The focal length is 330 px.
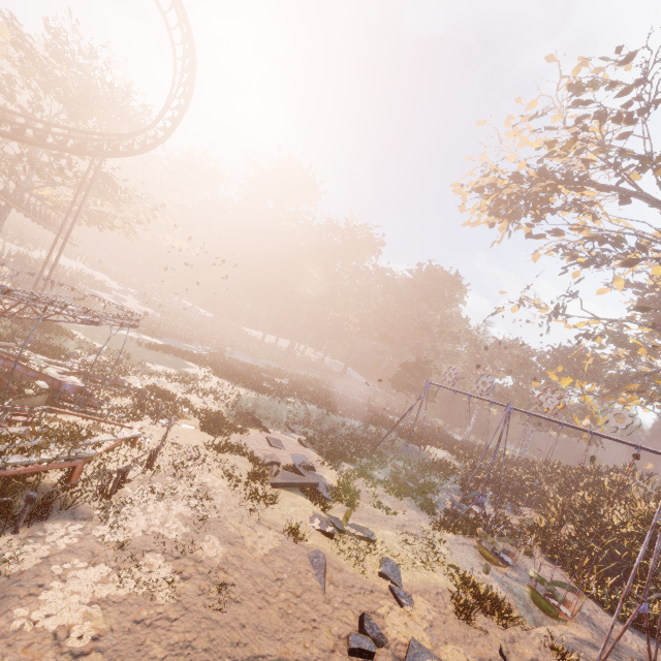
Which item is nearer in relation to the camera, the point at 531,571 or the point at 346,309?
the point at 531,571

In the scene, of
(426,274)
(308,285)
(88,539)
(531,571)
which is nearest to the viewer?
(88,539)

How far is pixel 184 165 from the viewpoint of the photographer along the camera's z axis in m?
58.1

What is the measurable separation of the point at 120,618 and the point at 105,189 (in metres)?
28.7

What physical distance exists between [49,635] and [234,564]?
11.3 feet

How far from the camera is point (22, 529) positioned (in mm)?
6105

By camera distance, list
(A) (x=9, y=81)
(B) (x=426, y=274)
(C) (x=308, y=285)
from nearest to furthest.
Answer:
(A) (x=9, y=81) < (B) (x=426, y=274) < (C) (x=308, y=285)

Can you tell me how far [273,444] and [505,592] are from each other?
11.2 m

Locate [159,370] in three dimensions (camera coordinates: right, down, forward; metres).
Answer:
(-11.77, 2.74, 22.77)

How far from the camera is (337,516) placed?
12.0 m

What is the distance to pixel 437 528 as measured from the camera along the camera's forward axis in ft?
47.4

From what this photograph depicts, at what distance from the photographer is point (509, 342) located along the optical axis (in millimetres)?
62281

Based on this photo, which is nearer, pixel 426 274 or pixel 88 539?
pixel 88 539

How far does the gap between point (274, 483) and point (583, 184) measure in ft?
80.5

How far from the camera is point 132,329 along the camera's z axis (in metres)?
34.4

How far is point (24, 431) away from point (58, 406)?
4.53 m

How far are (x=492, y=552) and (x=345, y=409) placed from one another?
18458mm

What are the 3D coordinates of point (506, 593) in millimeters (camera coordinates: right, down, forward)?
(6040, 9016, 11336)

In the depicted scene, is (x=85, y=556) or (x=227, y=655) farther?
(x=85, y=556)

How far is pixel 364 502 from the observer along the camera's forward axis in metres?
14.7

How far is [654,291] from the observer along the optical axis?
1569 inches

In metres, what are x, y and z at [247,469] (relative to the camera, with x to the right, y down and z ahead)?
(-3.22, 5.39, 12.81)

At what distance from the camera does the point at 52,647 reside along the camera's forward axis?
4434 millimetres
